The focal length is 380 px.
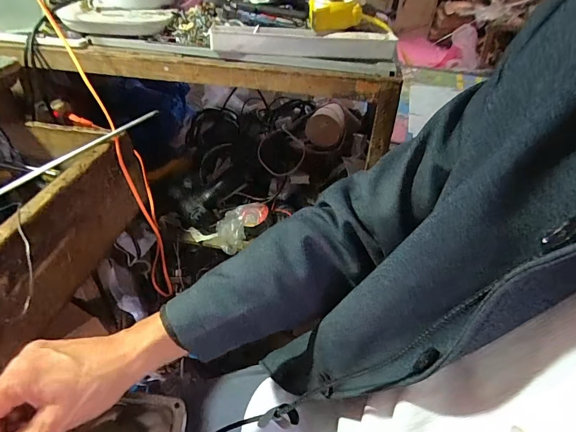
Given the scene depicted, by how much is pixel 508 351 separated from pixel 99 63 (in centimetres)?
62.8

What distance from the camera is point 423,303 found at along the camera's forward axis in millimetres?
261

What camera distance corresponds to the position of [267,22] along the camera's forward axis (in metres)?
0.574

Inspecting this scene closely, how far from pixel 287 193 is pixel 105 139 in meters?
0.413

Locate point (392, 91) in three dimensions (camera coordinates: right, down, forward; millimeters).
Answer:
(143, -172, 520)

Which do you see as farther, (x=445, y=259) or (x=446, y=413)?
(x=446, y=413)

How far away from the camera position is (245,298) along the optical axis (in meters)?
0.352

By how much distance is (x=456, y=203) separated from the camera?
0.761 ft

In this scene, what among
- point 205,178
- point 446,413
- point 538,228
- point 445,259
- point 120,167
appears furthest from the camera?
point 205,178

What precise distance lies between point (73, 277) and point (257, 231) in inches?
16.13

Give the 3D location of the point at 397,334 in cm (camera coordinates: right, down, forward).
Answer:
(8.3, 8.9, 28.4)

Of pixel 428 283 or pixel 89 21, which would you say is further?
pixel 89 21

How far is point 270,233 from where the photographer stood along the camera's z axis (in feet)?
1.260

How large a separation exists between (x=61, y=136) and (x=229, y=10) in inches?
12.55

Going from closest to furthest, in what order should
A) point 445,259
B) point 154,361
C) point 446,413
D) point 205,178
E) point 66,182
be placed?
point 445,259
point 446,413
point 154,361
point 66,182
point 205,178

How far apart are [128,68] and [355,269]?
0.456 meters

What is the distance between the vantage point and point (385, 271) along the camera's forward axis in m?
0.278

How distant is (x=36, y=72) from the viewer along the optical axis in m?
0.601

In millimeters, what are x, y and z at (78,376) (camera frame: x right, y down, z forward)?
(-173, 132, 311)

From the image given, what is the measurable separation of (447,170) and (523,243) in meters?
0.085

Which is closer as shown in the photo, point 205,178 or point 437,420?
point 437,420

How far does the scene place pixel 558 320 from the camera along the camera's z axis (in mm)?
204

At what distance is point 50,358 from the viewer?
1.032 ft
